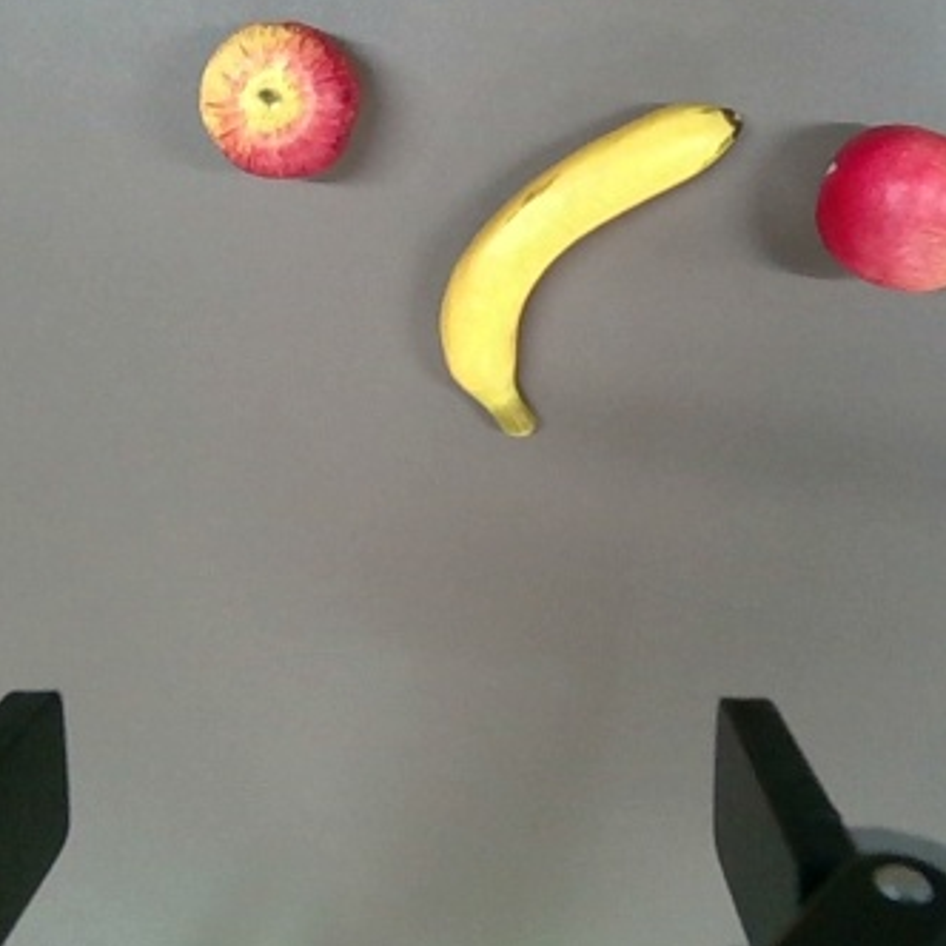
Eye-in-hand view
Pick right or left: where is the apple relative to the banana in the photo?
a: right b: left
-> b
Which direction in the image, down or up, should the apple be moved toward the banana?
a: down b: up
-> a
i'm wondering: would 800 mm forward leave the fingertips short of the banana?
a: No b: Yes
-> a
